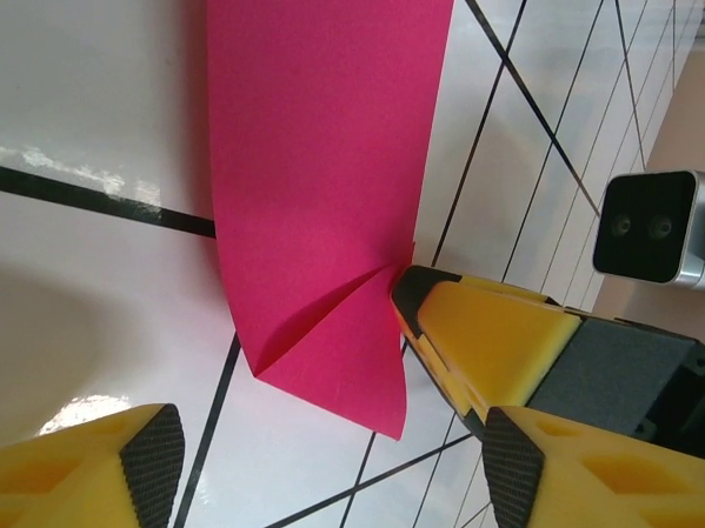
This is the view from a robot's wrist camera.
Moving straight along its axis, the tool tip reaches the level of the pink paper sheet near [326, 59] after 5.6 cm.
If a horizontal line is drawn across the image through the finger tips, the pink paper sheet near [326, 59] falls above it.
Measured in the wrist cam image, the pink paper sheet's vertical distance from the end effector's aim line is 6.5 cm up.
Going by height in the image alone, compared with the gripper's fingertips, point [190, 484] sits lower.
